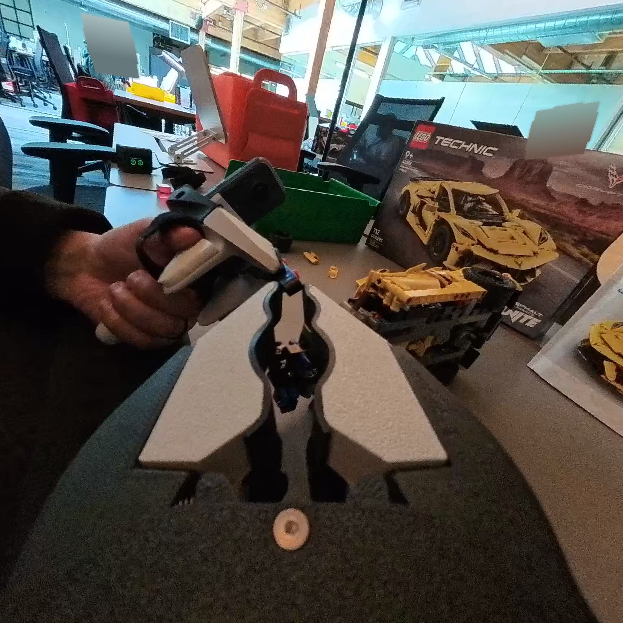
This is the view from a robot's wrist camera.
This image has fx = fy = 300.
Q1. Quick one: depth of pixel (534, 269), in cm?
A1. The camera is 49.7 centimeters from pixel (534, 269).

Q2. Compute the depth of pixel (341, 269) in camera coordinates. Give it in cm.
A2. It's roughly 56.7 centimeters from the lens.

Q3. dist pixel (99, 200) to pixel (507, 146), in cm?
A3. It's about 244.1 centimeters.

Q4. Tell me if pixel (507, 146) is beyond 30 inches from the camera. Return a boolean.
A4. False

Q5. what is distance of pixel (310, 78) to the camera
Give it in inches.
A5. The camera is 189.8 inches from pixel (310, 78).

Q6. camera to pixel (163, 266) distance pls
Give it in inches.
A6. It's 7.7 inches away.

